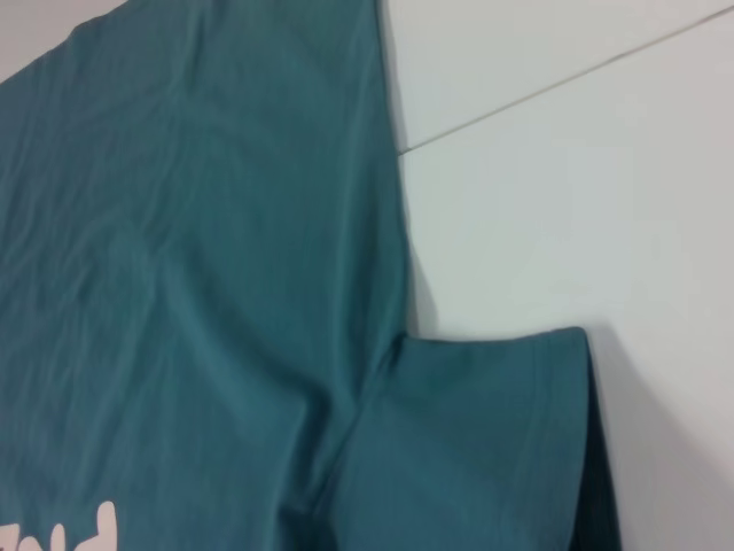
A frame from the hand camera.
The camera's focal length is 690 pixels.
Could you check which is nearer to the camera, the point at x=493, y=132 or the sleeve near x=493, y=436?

The sleeve near x=493, y=436.

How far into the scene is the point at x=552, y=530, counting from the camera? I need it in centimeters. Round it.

24 centimeters.

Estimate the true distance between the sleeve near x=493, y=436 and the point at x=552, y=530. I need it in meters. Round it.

0.04 meters.

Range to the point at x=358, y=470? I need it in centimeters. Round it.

28 centimeters.

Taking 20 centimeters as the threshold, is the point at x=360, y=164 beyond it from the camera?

Yes.

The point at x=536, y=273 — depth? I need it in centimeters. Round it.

29 centimeters.

